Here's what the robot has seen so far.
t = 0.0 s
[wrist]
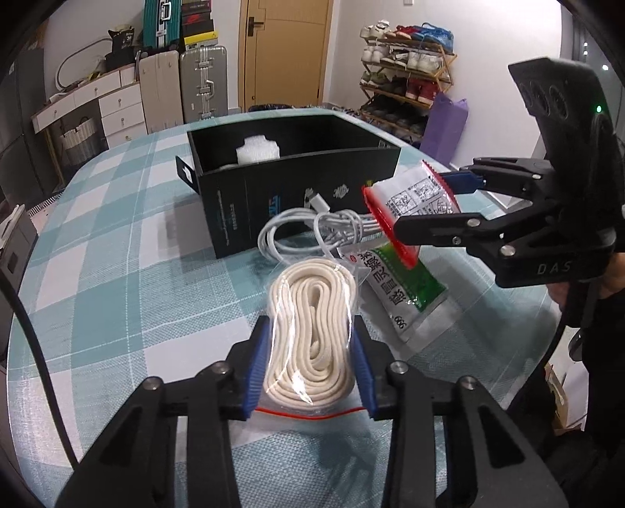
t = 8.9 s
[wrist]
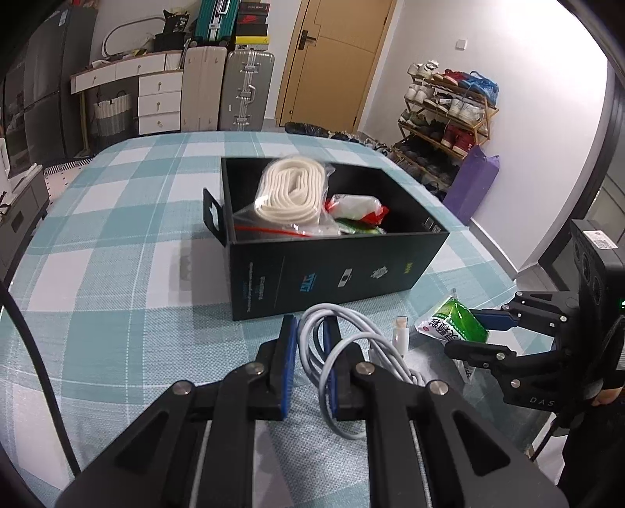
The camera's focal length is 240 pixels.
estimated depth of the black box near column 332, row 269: 15.7 centimetres.
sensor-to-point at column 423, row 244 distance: 17.7 centimetres.
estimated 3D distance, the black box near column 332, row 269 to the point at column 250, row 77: 177.2 centimetres.
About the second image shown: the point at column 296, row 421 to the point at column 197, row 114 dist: 189.6 centimetres.
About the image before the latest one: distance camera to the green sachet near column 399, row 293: 15.9 centimetres.
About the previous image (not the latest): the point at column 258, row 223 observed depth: 17.7 centimetres.
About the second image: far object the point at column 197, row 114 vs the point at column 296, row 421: The point at column 197, row 114.
